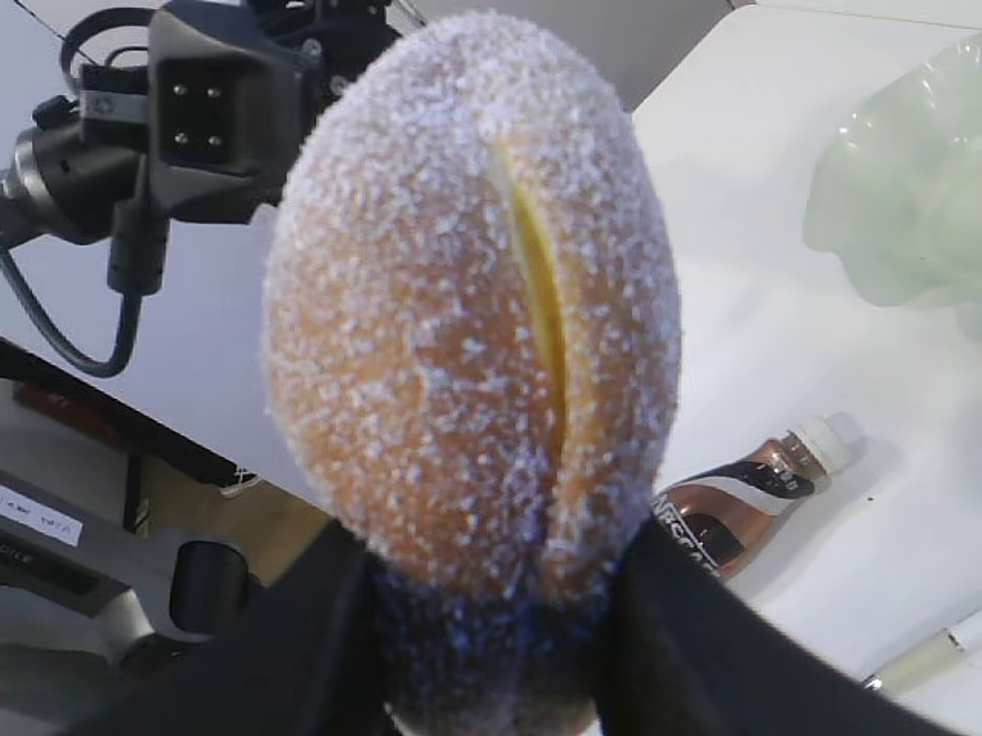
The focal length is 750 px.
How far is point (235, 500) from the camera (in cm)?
290.5
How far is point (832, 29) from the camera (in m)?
0.687
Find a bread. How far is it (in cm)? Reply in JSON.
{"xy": [471, 299], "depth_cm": 8.1}
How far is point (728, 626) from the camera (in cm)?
7.6
